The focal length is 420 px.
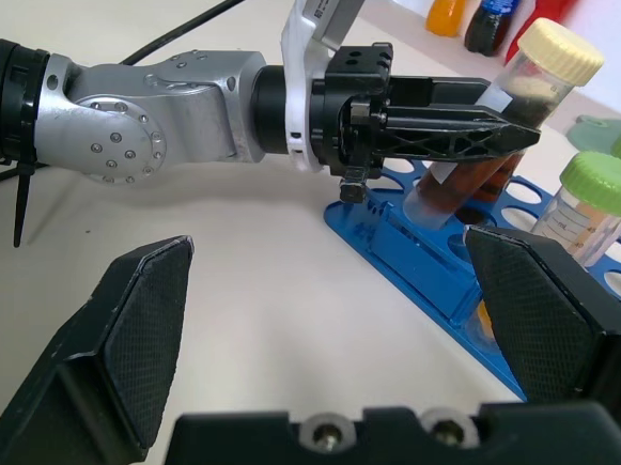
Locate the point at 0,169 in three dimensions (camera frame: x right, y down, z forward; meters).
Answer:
(-0.207, -0.042, 0.272)

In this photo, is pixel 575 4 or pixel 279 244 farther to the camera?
pixel 575 4

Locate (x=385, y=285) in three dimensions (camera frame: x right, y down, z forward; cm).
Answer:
(4.6, 3.3, 26.4)

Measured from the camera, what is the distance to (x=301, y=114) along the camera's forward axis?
200 mm

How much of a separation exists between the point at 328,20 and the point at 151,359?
16.6 cm

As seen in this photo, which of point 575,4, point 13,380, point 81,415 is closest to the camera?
point 81,415

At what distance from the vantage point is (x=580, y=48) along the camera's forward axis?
0.18 metres

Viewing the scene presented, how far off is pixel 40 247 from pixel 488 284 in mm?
234

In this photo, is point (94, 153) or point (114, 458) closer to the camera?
point (114, 458)

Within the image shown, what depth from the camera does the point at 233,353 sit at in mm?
207

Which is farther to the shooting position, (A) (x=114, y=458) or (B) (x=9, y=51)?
(B) (x=9, y=51)

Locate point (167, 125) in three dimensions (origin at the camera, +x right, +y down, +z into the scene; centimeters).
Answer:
(-7.2, -5.4, 21.0)

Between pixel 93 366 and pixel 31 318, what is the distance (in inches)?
6.93

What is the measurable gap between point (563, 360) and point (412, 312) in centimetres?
18.6

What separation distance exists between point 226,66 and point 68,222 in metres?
0.14

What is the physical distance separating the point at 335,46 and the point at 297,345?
0.15m

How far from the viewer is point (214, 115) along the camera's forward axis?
0.21 meters

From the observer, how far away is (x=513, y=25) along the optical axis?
2.384 feet

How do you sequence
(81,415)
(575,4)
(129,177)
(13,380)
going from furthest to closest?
(575,4)
(129,177)
(13,380)
(81,415)

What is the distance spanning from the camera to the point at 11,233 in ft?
0.77

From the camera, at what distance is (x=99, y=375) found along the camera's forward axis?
6.0 cm

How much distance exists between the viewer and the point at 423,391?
0.700 feet

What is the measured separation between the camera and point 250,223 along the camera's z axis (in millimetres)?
281
